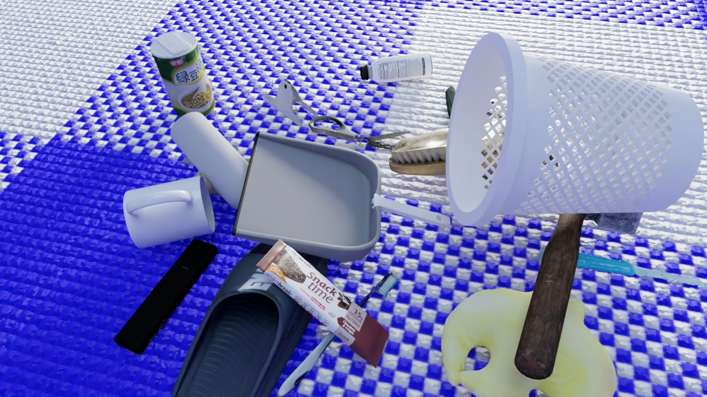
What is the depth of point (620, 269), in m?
0.58
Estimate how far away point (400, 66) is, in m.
0.81
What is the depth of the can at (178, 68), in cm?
77.7
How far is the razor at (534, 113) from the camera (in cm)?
73.8
